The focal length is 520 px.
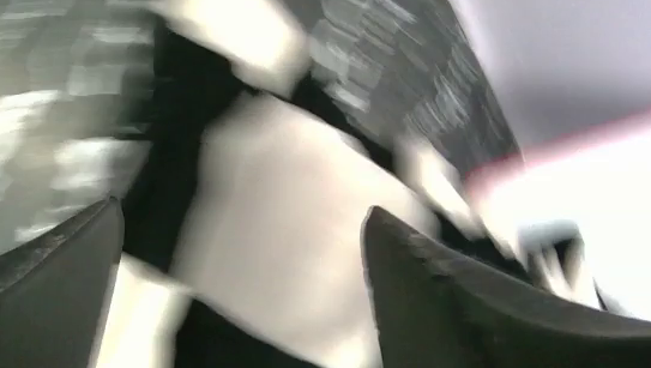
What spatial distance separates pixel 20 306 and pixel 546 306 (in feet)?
0.265

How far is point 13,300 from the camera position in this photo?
0.250ft

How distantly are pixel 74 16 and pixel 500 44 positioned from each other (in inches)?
20.02

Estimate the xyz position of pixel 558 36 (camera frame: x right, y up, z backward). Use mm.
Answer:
(247, 159, -587)

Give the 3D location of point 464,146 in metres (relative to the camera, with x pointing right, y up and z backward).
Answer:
(0.159, 0.045, -0.637)

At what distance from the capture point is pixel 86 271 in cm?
11.3

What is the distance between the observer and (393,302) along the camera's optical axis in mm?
120

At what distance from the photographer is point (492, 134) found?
69.2cm

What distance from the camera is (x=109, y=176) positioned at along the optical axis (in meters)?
0.279

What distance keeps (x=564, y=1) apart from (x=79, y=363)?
0.568 metres

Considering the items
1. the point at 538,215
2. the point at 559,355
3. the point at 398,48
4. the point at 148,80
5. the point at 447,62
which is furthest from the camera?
the point at 538,215

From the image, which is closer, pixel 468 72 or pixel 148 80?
pixel 148 80

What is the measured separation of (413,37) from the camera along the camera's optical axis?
49.9cm

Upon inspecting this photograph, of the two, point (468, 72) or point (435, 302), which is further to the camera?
point (468, 72)

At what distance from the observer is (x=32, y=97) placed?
0.773 feet

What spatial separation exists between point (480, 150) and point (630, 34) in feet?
0.649

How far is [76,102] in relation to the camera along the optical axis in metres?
0.254

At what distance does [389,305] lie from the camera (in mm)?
123

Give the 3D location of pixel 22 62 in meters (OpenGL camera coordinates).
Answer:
(-0.146, 0.058, -0.228)

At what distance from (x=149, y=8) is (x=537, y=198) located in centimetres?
51.4

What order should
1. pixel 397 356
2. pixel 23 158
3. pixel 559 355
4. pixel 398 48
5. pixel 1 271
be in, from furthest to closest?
pixel 398 48
pixel 23 158
pixel 397 356
pixel 1 271
pixel 559 355

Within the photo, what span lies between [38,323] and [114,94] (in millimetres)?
209

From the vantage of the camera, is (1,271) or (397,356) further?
(397,356)
